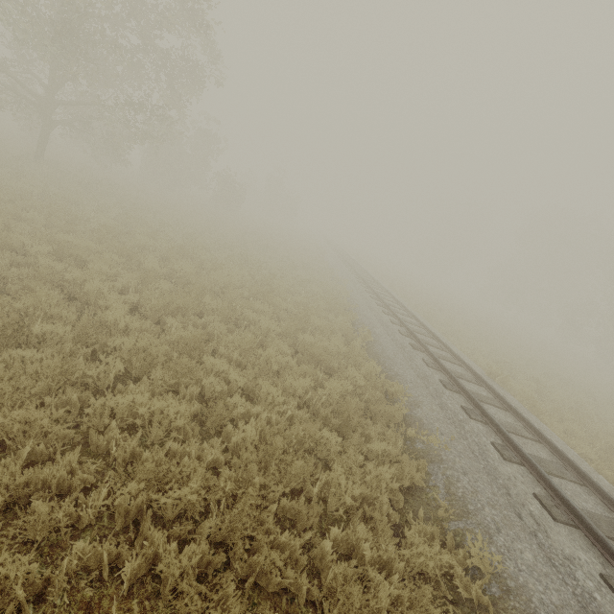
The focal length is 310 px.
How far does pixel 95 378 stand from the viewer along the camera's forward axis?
4.46 m

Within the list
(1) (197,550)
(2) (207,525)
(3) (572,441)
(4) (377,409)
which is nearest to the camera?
(1) (197,550)

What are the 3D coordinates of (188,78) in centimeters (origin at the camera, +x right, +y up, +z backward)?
(-678, 1310, -1758)

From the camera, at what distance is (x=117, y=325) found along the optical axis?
5.94 meters

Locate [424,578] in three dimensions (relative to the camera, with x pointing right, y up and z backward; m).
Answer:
(1.48, -3.43, -3.88)

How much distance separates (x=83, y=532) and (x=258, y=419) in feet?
7.55

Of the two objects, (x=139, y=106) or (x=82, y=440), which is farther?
(x=139, y=106)

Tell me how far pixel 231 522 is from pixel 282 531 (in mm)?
749

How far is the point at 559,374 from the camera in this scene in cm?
1948

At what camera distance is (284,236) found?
28.4 meters

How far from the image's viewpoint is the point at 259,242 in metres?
20.9

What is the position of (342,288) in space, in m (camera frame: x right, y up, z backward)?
(1.82, 0.97, -15.94)

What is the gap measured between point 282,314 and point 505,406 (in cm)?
699

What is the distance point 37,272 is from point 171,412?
4.58 meters

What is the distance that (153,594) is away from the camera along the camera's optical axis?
2754mm

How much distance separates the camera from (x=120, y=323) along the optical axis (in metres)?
5.41

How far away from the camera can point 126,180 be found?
68.6 ft

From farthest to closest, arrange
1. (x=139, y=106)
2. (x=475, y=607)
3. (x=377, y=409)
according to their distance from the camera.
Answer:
(x=139, y=106) → (x=377, y=409) → (x=475, y=607)

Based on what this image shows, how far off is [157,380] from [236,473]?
6.63 feet

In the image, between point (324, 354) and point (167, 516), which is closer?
point (167, 516)

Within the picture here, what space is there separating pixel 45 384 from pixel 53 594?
92.5 inches

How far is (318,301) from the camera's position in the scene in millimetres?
13039

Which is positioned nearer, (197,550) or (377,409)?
(197,550)
